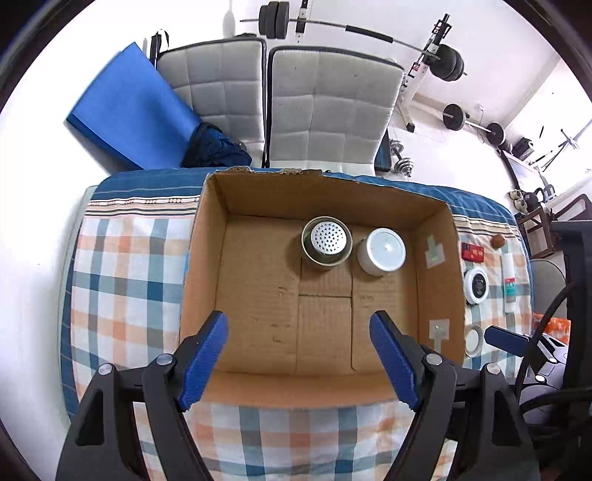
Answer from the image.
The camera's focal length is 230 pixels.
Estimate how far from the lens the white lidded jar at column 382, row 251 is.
30.8 cm.

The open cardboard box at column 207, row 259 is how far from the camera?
26.5 cm.

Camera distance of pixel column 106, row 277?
28.8 cm.

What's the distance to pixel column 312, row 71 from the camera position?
46.8 cm.

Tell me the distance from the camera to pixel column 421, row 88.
152.9 cm.

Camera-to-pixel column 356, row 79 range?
48.3 cm.

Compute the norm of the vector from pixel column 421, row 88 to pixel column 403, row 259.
227.4 cm.

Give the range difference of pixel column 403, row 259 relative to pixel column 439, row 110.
-139.8 cm.

